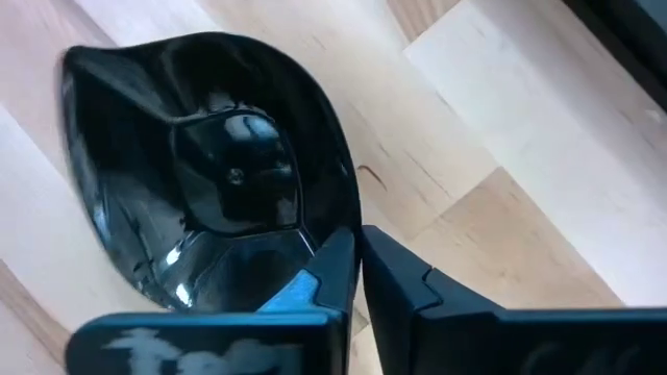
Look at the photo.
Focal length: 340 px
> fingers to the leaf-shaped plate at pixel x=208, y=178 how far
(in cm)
approx. 6.1 centimetres
